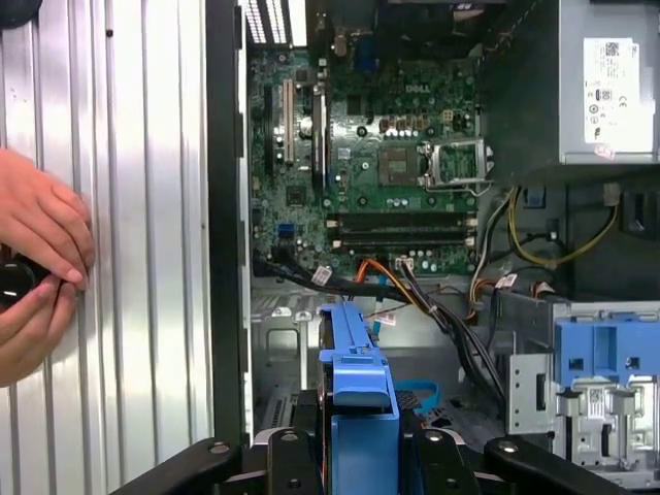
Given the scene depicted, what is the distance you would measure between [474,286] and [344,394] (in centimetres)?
33.9

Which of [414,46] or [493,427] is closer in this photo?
[414,46]

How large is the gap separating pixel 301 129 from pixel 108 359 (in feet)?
1.093

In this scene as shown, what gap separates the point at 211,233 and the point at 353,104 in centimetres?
23.9

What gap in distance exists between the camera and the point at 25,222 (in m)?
0.401

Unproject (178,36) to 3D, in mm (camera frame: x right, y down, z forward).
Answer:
(-166, -241, 453)

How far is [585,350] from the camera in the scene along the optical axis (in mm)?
296

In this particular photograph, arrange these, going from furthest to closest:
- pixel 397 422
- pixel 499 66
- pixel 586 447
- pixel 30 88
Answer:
1. pixel 30 88
2. pixel 499 66
3. pixel 586 447
4. pixel 397 422

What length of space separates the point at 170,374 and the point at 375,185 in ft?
1.023

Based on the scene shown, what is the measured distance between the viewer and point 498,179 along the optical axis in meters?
0.406

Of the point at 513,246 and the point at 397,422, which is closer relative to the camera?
the point at 397,422

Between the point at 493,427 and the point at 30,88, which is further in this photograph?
the point at 30,88

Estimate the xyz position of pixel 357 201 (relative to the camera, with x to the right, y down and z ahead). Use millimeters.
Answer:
(32, -54, 442)

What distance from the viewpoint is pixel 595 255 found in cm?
39.8

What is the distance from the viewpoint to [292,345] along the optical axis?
458 mm

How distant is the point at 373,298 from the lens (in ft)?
1.321

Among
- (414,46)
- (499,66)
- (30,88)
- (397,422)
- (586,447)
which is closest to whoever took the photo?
(397,422)

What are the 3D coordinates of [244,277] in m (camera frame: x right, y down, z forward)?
(-0.058, 0.018, 0.290)

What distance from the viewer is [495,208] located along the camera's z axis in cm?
45.6

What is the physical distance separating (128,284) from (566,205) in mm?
501

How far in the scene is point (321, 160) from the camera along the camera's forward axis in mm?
370

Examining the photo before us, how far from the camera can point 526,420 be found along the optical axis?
0.999ft

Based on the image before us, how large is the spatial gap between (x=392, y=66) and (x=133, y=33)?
0.949ft
